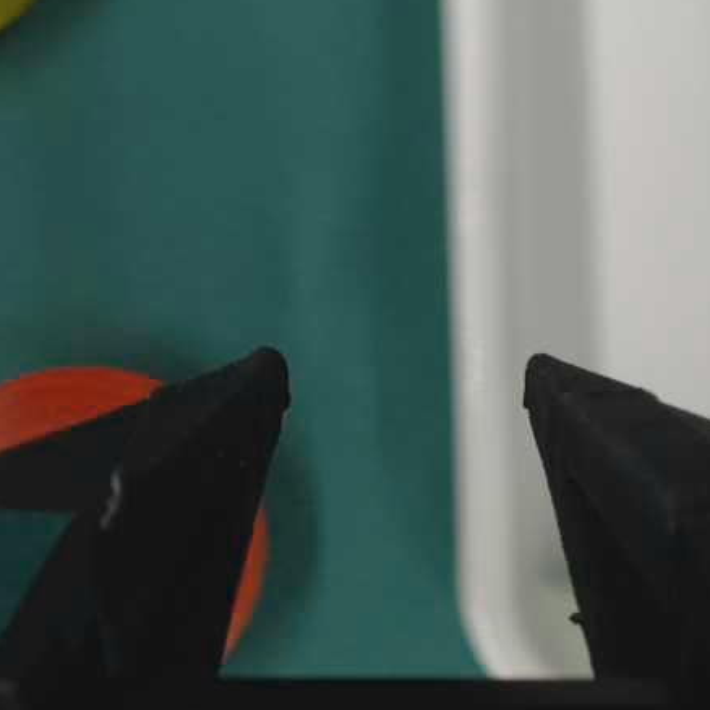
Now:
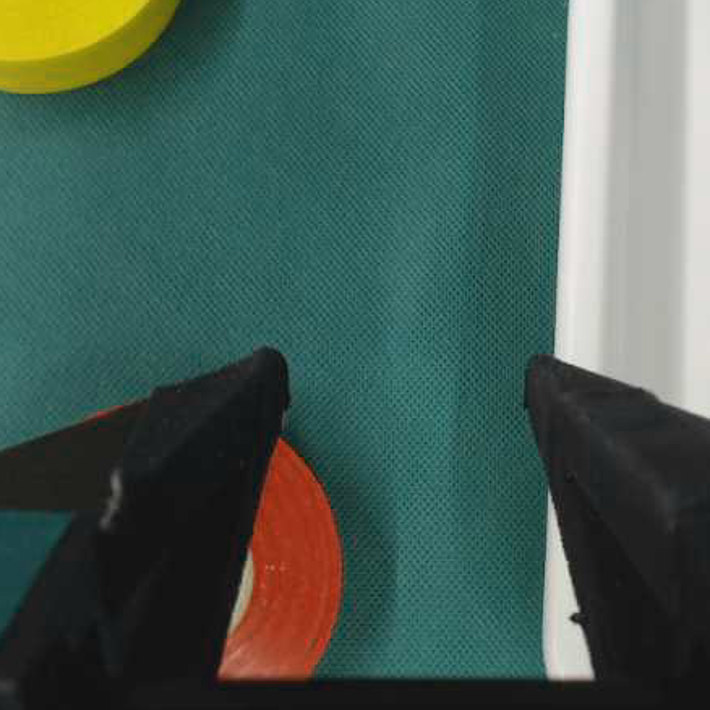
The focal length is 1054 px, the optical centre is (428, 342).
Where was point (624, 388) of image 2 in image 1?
on the gripper
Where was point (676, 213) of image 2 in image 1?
[580, 154]
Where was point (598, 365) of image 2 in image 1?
[494, 316]
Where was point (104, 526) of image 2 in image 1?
on the gripper
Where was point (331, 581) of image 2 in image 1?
hidden
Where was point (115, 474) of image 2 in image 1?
on the gripper
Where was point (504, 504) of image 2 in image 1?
[416, 459]
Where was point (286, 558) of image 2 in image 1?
hidden
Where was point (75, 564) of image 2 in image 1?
on the gripper
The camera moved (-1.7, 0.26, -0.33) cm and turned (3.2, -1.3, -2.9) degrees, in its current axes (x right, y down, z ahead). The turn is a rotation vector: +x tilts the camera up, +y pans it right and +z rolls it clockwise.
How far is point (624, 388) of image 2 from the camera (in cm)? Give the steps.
Match in image 1: it moves with the camera, so can't triangulate
Depth: about 13.2 cm
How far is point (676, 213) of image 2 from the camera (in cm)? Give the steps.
Match in image 1: (580, 154)
Lens distortion: small
Without the rotation = (580, 154) rotated by (-3.2, 1.3, 2.9) degrees = (611, 222)
Disparity in x = 611 - 676 = -65 px
Pixels from centre = 611 - 428 = 183 px
Depth = (focal length * move right - pixels from centre * move ahead) / disparity = (1054 * (-1.7) - 183 * (-0.33)) / (-65) = (-1791.8 - (-60.39)) / (-65) = -1731.41 / (-65) = 26.6 cm
